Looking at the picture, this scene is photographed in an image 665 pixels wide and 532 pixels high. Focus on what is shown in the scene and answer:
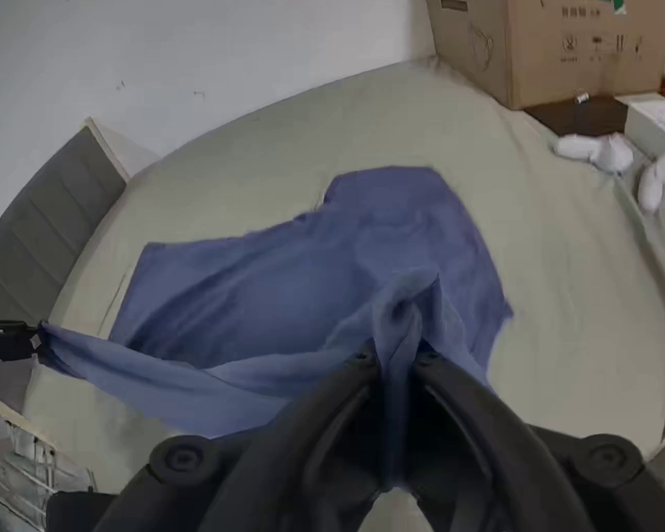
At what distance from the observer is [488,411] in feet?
0.207

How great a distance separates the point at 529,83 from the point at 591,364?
0.542 m

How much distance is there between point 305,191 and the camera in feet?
1.686

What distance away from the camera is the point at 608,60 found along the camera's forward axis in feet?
1.046

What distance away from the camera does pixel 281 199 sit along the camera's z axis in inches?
20.76

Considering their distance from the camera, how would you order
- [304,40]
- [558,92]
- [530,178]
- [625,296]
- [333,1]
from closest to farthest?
[625,296] → [530,178] → [558,92] → [333,1] → [304,40]

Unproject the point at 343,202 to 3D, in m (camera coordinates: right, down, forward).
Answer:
(0.015, -0.094, 0.432)

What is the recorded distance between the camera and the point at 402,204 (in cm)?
38.9

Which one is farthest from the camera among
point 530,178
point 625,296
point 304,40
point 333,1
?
point 304,40

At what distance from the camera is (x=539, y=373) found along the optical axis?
8.34 inches

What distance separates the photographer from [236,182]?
64.5cm

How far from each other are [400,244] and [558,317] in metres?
0.205

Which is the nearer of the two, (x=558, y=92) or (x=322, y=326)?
(x=322, y=326)

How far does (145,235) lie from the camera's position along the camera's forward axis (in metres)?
0.686

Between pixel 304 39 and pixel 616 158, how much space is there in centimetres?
101.8

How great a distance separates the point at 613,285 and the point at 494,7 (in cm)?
54.7

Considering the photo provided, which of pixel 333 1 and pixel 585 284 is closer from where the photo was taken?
pixel 585 284

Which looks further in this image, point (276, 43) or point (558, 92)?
point (276, 43)

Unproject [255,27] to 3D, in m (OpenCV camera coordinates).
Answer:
(-0.322, -0.813, 0.789)

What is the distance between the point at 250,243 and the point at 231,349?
18.0cm

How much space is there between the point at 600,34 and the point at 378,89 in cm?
61.9

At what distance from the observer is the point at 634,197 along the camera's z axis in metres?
0.243

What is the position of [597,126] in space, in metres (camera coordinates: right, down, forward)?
(0.494, -0.253, 0.347)
